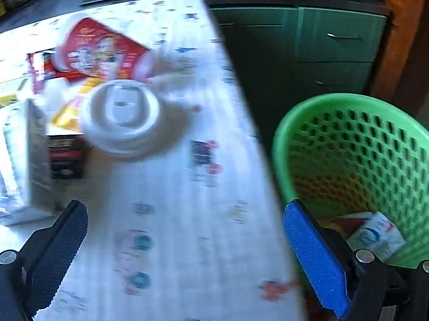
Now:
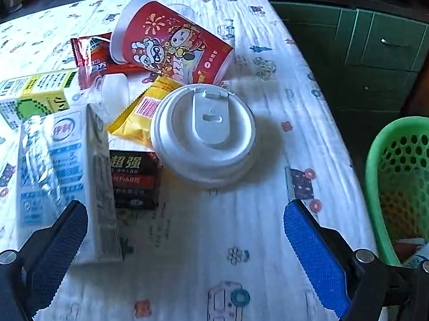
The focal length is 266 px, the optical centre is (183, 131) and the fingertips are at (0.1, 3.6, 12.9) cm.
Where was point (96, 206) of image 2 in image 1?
[32, 170]
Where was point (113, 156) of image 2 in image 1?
[51, 139]
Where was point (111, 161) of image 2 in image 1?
[49, 142]
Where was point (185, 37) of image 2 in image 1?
[110, 44]
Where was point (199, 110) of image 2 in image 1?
[113, 98]
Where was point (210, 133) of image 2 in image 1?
[121, 115]
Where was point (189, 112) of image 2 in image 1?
[105, 100]
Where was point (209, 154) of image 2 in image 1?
[121, 131]
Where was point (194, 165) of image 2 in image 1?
[109, 140]
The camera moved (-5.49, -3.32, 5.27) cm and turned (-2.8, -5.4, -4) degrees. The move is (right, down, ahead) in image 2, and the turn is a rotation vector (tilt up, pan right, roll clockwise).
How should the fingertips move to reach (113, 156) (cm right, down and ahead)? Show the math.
Match in image 1: (51, 139)
Lens distortion: noticeable, but triangulation still works here
Without the rotation = (51, 139) rotated by (2.8, 5.4, 4) degrees = (81, 118)
Disparity in y = 118 - 156 = -38 px
Pixels from centre = 118 - 131 = -13 px
Depth = (focal length × move down - pixels from centre × move ahead) / disparity = (266 × (-3.32) - (-13) × 5.27) / (-38) = (-883.12 - (-68.51)) / (-38) = -814.61 / (-38) = 21.4 cm
Right of the camera ≈ -5.8 cm
Down from the camera ≈ 2.1 cm
From the fingertips = (right, down, depth) - fingertips = (-5.8, 2.1, 21.4) - (0.1, 3.6, 12.9) = (-5.9, -1.5, 8.5) cm
Between the fingers? no
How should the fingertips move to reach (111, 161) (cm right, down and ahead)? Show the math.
Match in image 1: (49, 142)
Lens distortion: noticeable, but triangulation still works here
Without the rotation = (49, 142) rotated by (2.8, 5.4, 4) degrees = (79, 121)
Disparity in y = 121 - 161 = -40 px
Pixels from centre = 121 - 131 = -10 px
Depth = (focal length × move down - pixels from centre × move ahead) / disparity = (266 × (-3.32) - (-10) × 5.27) / (-40) = (-883.12 - (-52.7)) / (-40) = -830.42 / (-40) = 20.8 cm
Right of the camera ≈ -5.8 cm
Down from the camera ≈ 2.4 cm
From the fingertips = (right, down, depth) - fingertips = (-5.8, 2.4, 20.8) - (0.1, 3.6, 12.9) = (-5.9, -1.2, 7.9) cm
Between the fingers? no
